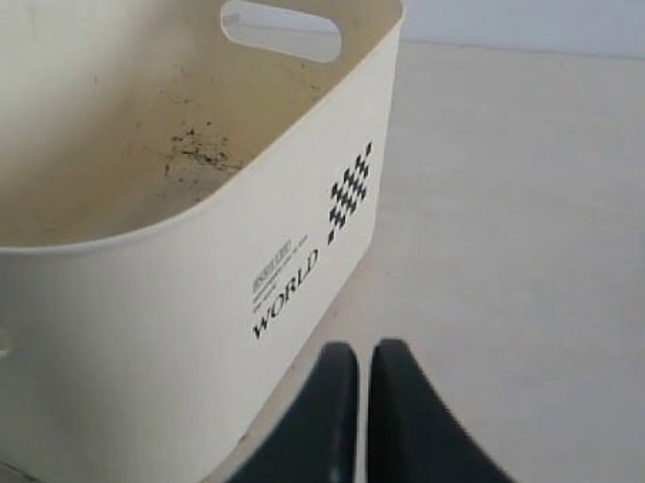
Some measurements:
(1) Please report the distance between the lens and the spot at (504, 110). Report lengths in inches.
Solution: 21.4 in
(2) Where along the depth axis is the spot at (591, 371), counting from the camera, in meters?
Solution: 0.337 m
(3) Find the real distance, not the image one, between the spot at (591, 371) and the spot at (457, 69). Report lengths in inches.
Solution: 13.3 in
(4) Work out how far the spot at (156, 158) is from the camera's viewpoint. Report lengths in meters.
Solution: 0.453 m
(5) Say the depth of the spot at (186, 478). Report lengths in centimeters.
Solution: 28.7 cm
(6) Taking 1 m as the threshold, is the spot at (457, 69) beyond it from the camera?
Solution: no
